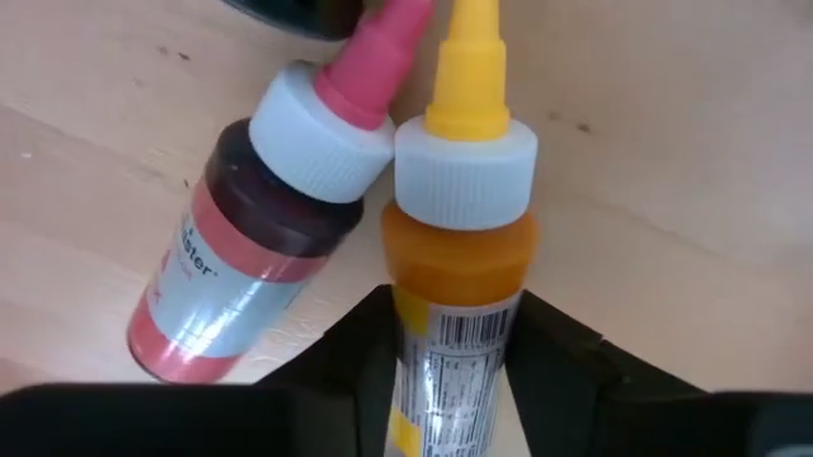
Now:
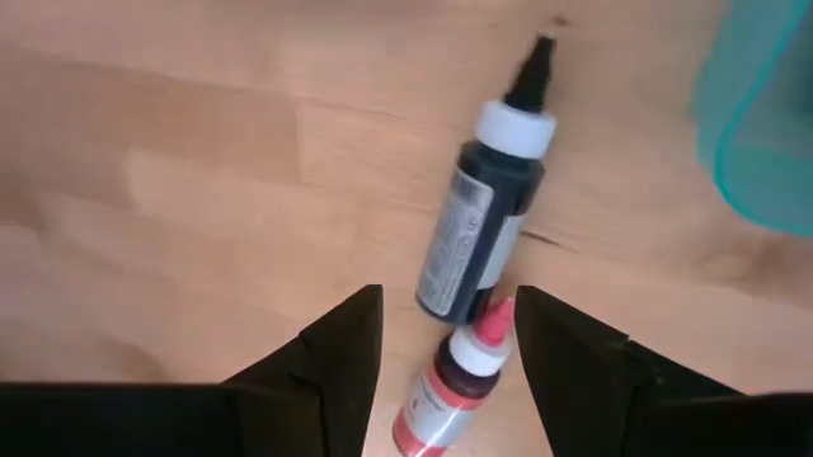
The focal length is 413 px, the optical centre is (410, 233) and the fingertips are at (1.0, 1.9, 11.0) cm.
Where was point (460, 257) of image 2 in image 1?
out of view
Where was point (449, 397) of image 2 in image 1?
[238, 250]
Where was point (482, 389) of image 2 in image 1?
[322, 232]
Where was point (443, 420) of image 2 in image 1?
[225, 300]
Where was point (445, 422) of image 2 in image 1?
[230, 304]
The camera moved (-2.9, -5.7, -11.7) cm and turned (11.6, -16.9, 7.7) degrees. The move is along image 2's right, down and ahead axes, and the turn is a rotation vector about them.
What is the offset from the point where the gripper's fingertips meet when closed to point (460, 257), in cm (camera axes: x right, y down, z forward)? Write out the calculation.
Match in image 1: out of view, so can't triangulate
Depth by eye: about 16.8 cm
Right of the camera = (x - centre x) * depth / focal length = (460 - 410) * 16.8 / 413 = 2.0 cm
Down from the camera = (y - centre y) * depth / focal length = (257 - 233) * 16.8 / 413 = 1.0 cm
Offset = (right, down, depth) - fingertips = (2.0, 1.0, 16.8) - (1.0, 1.9, 11.0) = (1.0, -0.9, 5.8) cm
Between the fingers? no
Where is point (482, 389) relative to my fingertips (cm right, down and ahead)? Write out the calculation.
Match in image 1: (322, 232)
Lens distortion: small
Corrected for the turn = (322, 232) rotated by (-11.6, 16.9, -7.7) degrees = (451, 320)
Shift in y = 320 - 389 = -69 px
Pixels from centre = 320 - 233 = 87 px
Depth = (focal length * move down - pixels from centre * move ahead) / shift = (413 * (-5.7) - 87 * (-11.7)) / (-69) = (-2354.1 - (-1017.9)) / (-69) = -1336.2 / (-69) = 19.4 cm
Right of the camera = (x - centre x) * depth / focal length = (482 - 410) * 19.4 / 413 = 3.4 cm
Down from the camera = (y - centre y) * depth / focal length = (389 - 233) * 19.4 / 413 = 7.3 cm
Offset = (right, down, depth) - fingertips = (3.4, 7.3, 19.4) - (1.0, 1.9, 11.0) = (2.4, 5.4, 8.4) cm
Between the fingers? no
